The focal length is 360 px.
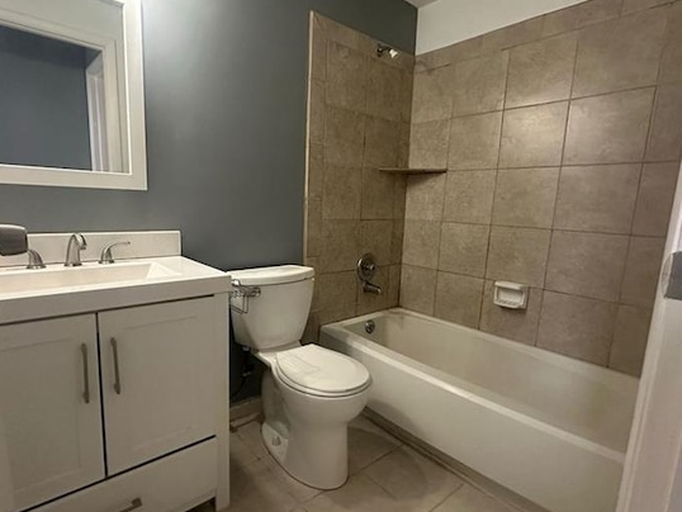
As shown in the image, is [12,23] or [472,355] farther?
[472,355]

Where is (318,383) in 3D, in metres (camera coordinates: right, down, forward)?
(-0.09, 0.48, 1.32)

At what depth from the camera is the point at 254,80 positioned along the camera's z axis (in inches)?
65.4

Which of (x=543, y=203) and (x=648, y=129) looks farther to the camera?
(x=543, y=203)

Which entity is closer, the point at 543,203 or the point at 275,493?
the point at 275,493

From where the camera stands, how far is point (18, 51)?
113 cm

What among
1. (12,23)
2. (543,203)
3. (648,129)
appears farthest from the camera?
(543,203)

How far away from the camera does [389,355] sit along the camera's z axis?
173 cm

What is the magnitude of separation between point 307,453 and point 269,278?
28.6 inches

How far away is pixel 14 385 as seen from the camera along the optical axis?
32.0 inches

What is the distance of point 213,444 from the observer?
1.19 m

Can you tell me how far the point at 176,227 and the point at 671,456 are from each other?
5.16ft

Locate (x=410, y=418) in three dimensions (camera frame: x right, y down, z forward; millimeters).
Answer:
(308, 739, 1625)

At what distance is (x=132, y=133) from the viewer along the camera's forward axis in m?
1.36

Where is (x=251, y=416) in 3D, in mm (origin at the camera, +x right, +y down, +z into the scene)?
(-476, 847, 1843)

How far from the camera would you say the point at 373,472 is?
4.96 ft

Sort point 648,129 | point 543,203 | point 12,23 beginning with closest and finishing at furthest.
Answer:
point 12,23
point 648,129
point 543,203

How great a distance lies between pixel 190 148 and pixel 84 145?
39 centimetres

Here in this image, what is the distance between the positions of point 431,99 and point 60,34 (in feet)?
6.19

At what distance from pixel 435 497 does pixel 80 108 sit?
1990 mm

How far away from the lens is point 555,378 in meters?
1.84

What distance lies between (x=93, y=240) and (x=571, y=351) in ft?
7.23

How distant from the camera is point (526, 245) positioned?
194cm
